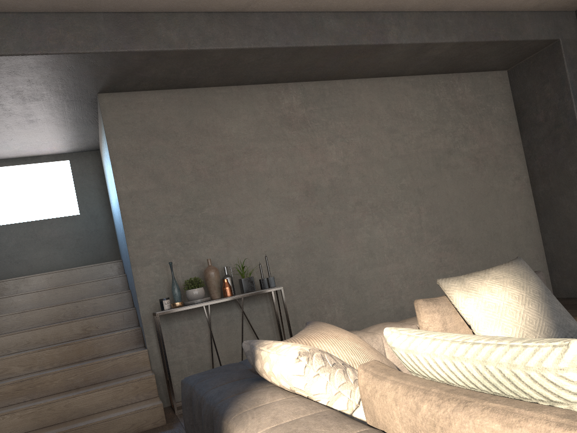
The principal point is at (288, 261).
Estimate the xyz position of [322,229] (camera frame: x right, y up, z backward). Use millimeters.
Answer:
(330, 319, -4905)

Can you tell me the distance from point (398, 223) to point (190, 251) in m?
2.20

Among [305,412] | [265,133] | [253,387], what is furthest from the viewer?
[265,133]

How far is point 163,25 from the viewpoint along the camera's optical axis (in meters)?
3.77

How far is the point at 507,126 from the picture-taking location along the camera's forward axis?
19.1 ft

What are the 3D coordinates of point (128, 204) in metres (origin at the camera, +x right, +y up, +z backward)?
(-1.38, 0.49, -4.29)

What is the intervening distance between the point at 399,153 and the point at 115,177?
288 cm

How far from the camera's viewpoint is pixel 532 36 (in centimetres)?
507

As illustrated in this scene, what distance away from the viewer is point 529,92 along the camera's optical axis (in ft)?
18.6

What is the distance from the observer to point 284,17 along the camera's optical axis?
4126 mm

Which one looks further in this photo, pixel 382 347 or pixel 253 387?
pixel 382 347

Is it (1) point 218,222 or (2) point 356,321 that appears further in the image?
(2) point 356,321

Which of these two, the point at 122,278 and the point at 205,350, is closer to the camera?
the point at 205,350

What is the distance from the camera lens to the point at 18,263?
5.46 m

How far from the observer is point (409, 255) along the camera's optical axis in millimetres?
5227

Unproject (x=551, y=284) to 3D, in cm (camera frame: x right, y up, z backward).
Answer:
(310, -26, -587)

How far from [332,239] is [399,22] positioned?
2083mm

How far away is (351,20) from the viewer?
14.3 feet

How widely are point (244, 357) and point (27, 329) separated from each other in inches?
76.4

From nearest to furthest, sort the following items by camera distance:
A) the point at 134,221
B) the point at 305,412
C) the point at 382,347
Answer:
1. the point at 305,412
2. the point at 382,347
3. the point at 134,221

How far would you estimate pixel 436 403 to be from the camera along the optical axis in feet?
2.95

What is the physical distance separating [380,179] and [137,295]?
2.68 meters

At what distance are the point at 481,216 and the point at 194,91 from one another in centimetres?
337
